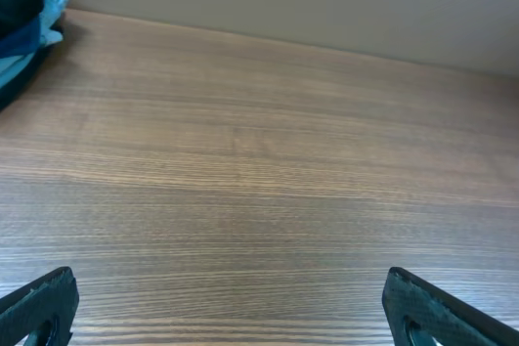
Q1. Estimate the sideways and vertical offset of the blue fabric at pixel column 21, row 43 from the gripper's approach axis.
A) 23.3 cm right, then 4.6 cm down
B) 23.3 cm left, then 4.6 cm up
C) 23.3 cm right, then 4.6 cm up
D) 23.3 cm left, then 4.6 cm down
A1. B) 23.3 cm left, then 4.6 cm up

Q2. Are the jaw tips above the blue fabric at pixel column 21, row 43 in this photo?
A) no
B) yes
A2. A) no

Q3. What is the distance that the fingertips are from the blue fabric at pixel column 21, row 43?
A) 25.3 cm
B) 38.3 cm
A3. B) 38.3 cm

